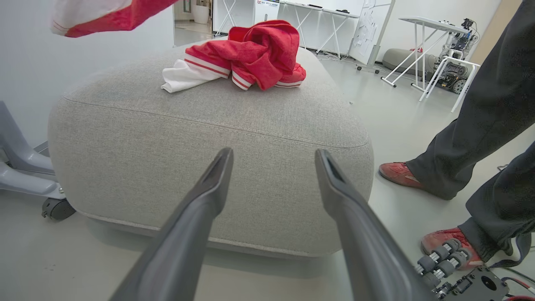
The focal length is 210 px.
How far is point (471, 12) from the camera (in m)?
2.61
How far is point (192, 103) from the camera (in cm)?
30.3
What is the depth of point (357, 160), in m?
0.30
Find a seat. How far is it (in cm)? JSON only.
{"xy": [209, 125], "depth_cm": 28.8}
